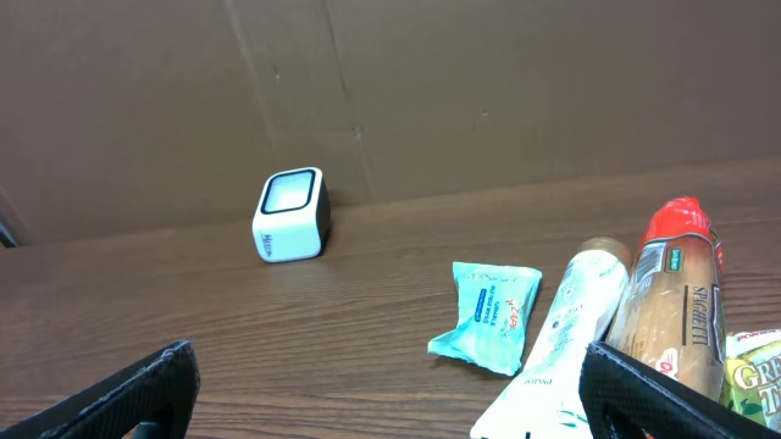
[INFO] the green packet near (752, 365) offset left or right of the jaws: right: 20.9 cm
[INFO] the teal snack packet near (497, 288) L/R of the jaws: right
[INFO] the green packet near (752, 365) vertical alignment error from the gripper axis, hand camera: down: 10.0 cm
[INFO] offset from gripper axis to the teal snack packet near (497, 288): right: 9.6 cm, down: 13.1 cm
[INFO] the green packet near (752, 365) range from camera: 22.6 cm
